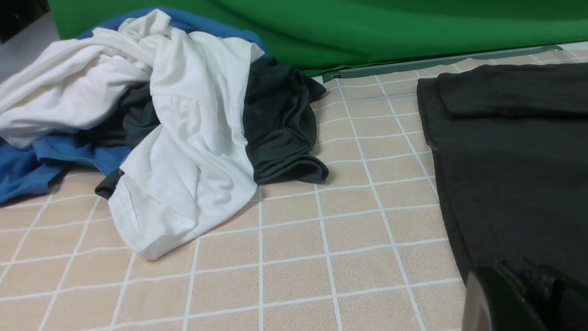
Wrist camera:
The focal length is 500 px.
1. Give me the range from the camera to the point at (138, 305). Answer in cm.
33.0
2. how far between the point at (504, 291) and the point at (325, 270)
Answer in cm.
24.0
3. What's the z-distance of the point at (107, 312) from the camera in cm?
32.9
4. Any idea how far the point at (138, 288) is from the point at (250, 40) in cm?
30.3
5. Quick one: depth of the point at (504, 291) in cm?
9.7
